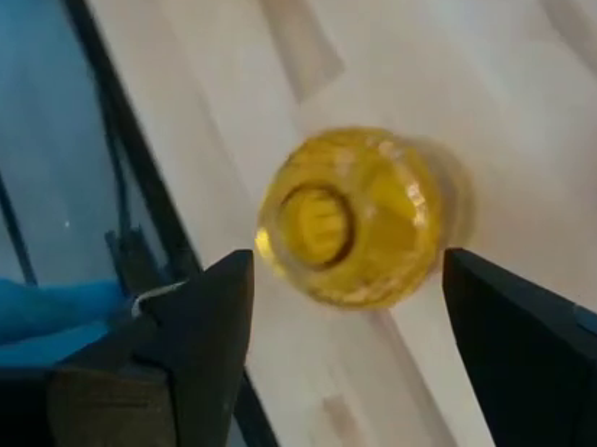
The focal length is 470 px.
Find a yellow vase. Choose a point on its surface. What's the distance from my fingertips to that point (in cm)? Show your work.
Where the fingertips would meet: at (356, 267), depth ≈ 10.9 cm
Yellow vase: at (366, 210), depth ≈ 12.8 cm
Ahead = object depth − fingertip depth = 12.8 − 10.9 = 1.9 cm
Right of the fingertips ≈ 0.5 cm
Down from the fingertips ≈ -1.2 cm
Total distance = √(ahead² + right² + down²) = √(1.9² + 0.5² + (-1.2)²) = 2.3 cm
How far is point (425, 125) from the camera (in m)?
0.214
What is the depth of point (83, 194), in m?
1.348
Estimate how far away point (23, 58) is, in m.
1.474
